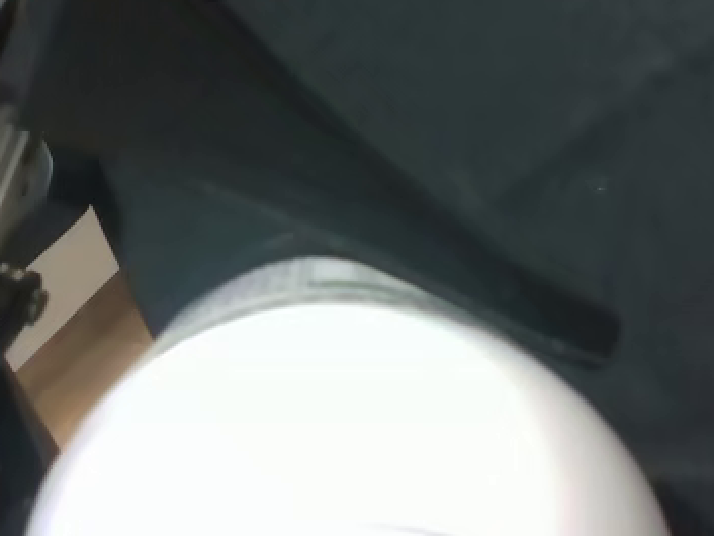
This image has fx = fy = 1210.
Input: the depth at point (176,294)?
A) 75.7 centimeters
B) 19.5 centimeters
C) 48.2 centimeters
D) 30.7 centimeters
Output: C
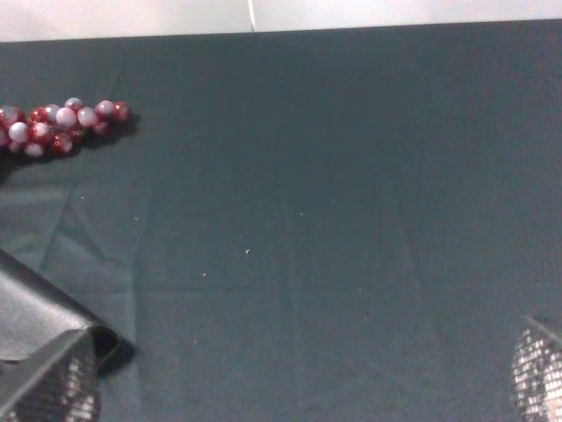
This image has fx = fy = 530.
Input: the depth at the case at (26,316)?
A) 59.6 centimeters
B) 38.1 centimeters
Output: B
